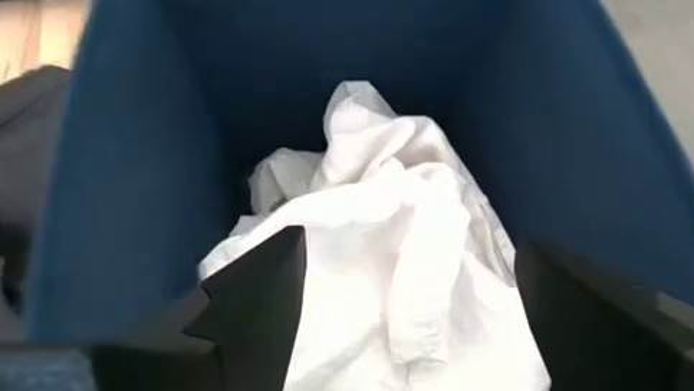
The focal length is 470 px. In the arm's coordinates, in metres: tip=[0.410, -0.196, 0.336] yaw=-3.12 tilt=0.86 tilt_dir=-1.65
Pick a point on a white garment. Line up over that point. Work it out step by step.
White garment: pixel (417, 355)
Where the gripper would land: (353, 349)
Error right in the image ≈ 0.036 m
Error up in the image ≈ -0.004 m
Image right, in the arm's axes = (cos(yaw), sin(yaw)) = (cos(-3.12), sin(-3.12)) = (-1.000, -0.022)
Image up, in the arm's axes = (-sin(yaw), cos(yaw)) = (0.022, -1.000)
Move = error right * image right + error up * image up = 0.036 * (-1.000, -0.022) + (-0.004) * (0.022, -1.000) = (-0.036, 0.003) m
Goal = tip + move = (0.410, -0.196) + (-0.036, 0.003) = (0.374, -0.193) m
Length of the move = sqrt((-0.036)^2 + 0.003^2) = 0.036 m
Lined up before the move (within 0.02 m)? 0.036 >= 0.02, so no
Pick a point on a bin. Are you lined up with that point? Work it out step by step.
Bin: pixel (247, 16)
Where the gripper would land: (353, 349)
Error right in the image ≈ -0.077 m
Error up in the image ≈ 0.198 m
Image right, in the arm's axes = (cos(yaw), sin(yaw)) = (cos(-3.12), sin(-3.12)) = (-1.000, -0.022)
Image up, in the arm's axes = (-sin(yaw), cos(yaw)) = (0.022, -1.000)
Move = error right * image right + error up * image up = -0.077 * (-1.000, -0.022) + 0.198 * (0.022, -1.000) = (0.081, -0.196) m
Goal = tip + move = (0.410, -0.196) + (0.081, -0.196) = (0.491, -0.392) m
Length of the move = sqrt(0.081^2 + (-0.196)^2) = 0.212 m
Lined up (within 0.02 m)? 0.212 >= 0.02, so no
